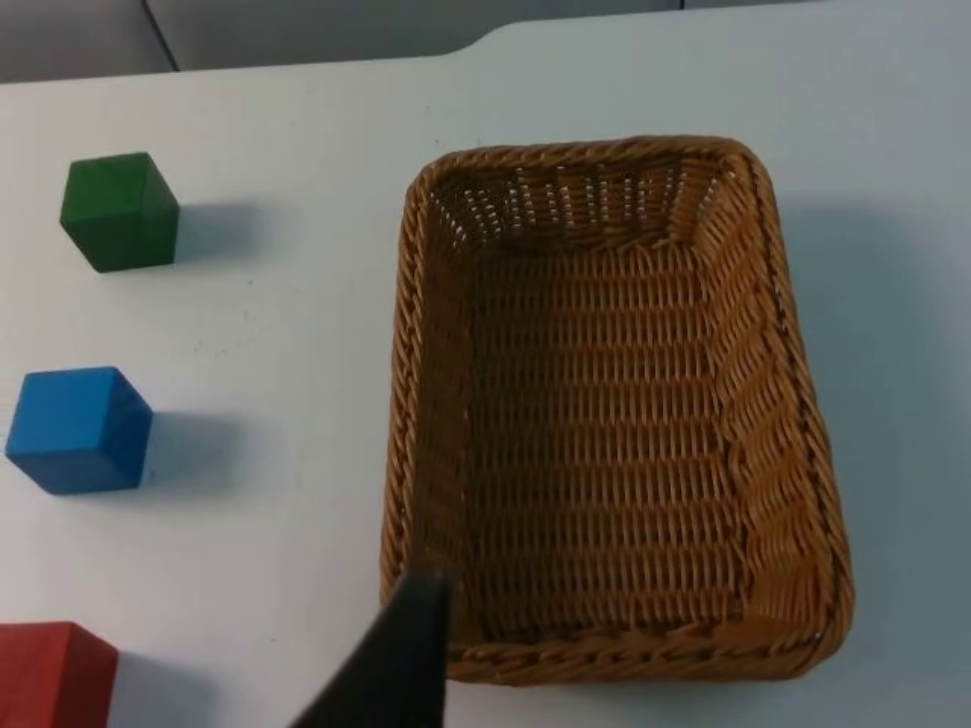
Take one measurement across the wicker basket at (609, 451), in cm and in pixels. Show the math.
Real span ≈ 19.8 cm
Edges: (392, 417), (815, 404)
Span in pixels = √((815 − 392)² + (417 − 404)²) = 423 px
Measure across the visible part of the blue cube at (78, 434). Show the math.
Real span ≈ 6.8 cm
Edges: (78, 369), (78, 492)
Span in pixels = 492 − 369 = 123 px
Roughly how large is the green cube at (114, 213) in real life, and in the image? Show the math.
Real span ≈ 7.4 cm
Edges: (60, 220), (178, 205)
Span in pixels = √((178 − 60)² + (220 − 205)²) = 119 px
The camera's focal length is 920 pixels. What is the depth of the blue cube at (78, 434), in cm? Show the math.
Distance = focal length × real span ÷ span in pixels = 920 × 6.8 ÷ 123 = 50.9 cm
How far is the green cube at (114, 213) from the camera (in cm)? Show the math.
Distance = focal length × real span ÷ span in pixels = 920 × 7.4 ÷ 119 = 57.2 cm
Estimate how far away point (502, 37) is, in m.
0.674
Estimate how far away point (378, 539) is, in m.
0.483
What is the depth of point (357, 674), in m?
0.090
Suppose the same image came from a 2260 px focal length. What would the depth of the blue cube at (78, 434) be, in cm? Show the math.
Distance = focal length × real span ÷ span in pixels = 2260 × 6.8 ÷ 123 = 124.9 cm
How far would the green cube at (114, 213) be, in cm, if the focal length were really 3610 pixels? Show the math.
Distance = focal length × real span ÷ span in pixels = 3610 × 7.4 ÷ 119 = 224.5 cm
